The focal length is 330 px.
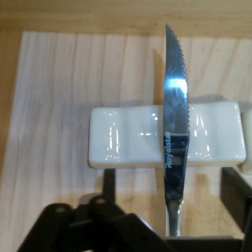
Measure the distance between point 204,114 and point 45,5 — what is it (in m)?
0.137

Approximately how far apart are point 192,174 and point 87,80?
11.0cm

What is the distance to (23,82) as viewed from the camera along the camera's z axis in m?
0.275

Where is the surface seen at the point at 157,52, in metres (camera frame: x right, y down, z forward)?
(0.025, -0.059, 0.271)

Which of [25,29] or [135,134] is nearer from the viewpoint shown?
[135,134]

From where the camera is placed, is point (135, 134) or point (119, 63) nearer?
point (135, 134)

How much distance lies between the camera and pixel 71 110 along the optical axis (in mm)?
268

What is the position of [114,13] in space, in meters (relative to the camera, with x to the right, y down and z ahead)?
(-0.008, -0.081, 0.243)

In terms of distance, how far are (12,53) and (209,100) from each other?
0.165m

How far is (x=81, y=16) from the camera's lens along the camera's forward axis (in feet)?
0.823

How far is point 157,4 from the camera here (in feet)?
0.750

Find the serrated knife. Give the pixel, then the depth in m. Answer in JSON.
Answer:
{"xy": [176, 98], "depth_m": 0.240}

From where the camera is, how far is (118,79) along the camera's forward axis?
0.270 metres

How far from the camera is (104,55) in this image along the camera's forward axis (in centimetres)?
27.4

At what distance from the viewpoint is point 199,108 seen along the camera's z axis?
0.241 m

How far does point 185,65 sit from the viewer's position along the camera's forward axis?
0.874 feet

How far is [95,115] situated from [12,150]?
0.076 m
